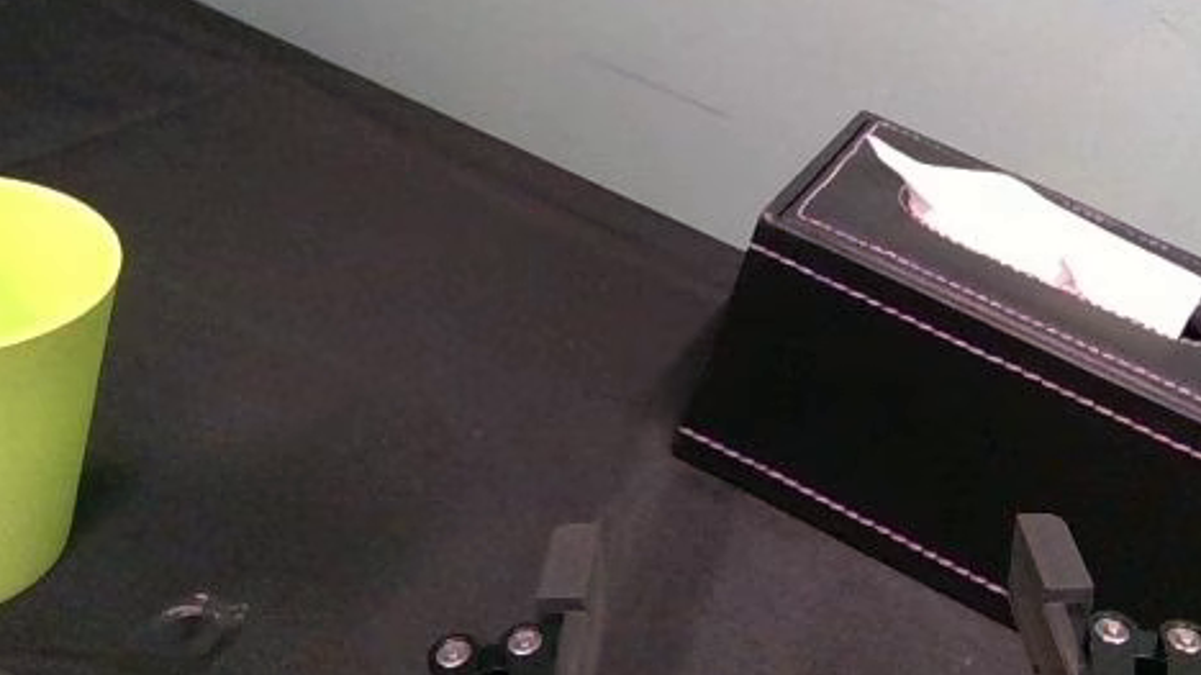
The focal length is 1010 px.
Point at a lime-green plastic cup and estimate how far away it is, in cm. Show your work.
Position in the image: (19, 263)
Edges: (16, 180), (16, 591)
Size in pixels = 591 - 180 = 411 px
True size ≈ 9.2 cm
Depth = focal length * true size / size in pixels = 1010 * 9.2 / 411 = 22.6 cm
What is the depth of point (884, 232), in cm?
31.0
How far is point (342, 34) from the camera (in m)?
0.82
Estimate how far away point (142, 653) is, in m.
0.23
